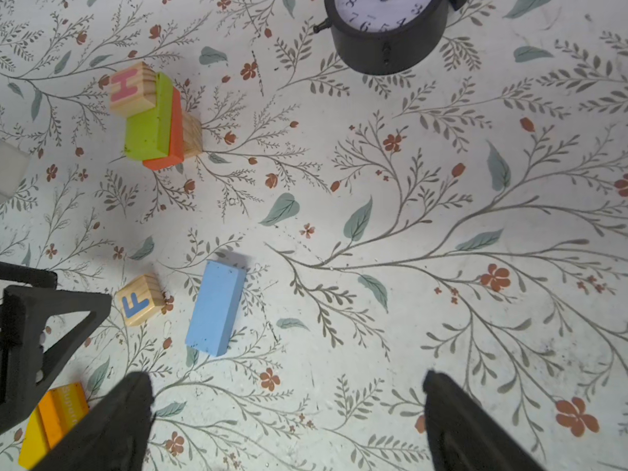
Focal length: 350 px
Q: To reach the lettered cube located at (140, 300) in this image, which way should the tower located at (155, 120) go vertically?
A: down
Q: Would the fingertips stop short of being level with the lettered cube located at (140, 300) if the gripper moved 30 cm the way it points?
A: no
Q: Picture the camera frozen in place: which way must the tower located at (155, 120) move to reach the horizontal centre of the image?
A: right
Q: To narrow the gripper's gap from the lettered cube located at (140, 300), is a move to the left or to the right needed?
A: left
